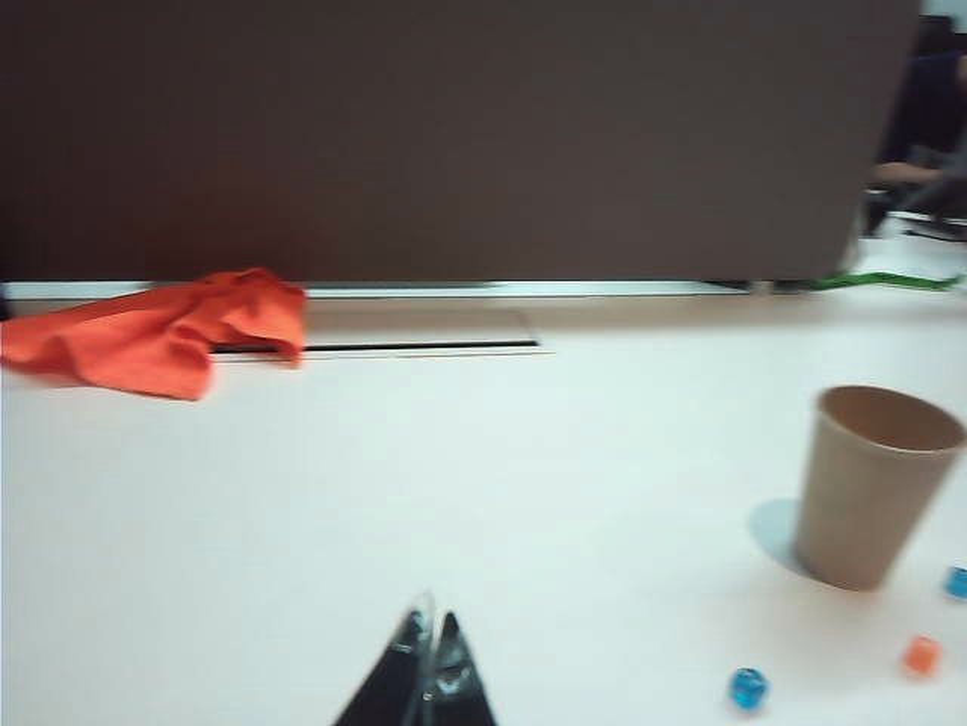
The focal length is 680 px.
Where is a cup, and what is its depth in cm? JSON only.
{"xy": [877, 486], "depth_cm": 33.5}
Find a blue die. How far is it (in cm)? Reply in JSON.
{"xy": [748, 687], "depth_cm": 29.3}
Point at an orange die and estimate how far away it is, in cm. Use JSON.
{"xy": [919, 657], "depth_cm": 31.8}
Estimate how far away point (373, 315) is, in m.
0.681
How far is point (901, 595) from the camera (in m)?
0.369
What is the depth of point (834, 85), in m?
0.713
